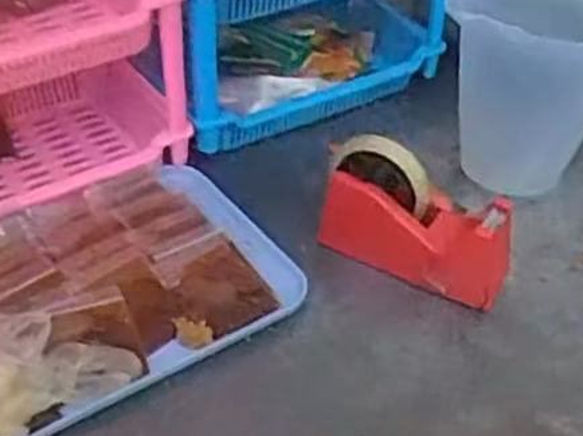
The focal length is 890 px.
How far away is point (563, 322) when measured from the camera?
2.416 feet

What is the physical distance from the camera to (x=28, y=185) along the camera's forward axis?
0.834 metres

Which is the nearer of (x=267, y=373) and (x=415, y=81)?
(x=267, y=373)

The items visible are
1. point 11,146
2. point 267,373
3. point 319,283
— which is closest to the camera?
point 267,373

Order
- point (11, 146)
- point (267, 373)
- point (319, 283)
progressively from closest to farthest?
point (267, 373), point (319, 283), point (11, 146)

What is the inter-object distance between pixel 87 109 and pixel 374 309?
0.378 meters

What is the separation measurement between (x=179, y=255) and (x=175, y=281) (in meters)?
0.029

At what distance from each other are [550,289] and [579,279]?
0.028 metres

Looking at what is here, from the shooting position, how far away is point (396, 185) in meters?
0.738

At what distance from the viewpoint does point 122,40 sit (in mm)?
713

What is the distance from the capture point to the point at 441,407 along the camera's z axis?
2.162 ft

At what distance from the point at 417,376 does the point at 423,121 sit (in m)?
0.357

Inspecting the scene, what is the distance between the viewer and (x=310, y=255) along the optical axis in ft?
2.536

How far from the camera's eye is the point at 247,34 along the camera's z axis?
2.781ft

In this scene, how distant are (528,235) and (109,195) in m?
0.386

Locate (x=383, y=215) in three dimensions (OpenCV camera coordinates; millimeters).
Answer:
(77, -2, 738)

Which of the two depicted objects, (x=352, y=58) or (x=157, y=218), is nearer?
(x=157, y=218)

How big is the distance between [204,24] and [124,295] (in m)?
0.243

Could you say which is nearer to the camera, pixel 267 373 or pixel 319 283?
pixel 267 373

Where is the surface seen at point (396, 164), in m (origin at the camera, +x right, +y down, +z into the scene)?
(0.086, -0.044, 0.727)

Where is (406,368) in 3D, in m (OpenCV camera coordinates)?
(0.089, 0.117, 0.685)

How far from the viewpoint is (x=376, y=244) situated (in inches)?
29.88

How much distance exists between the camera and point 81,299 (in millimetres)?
706
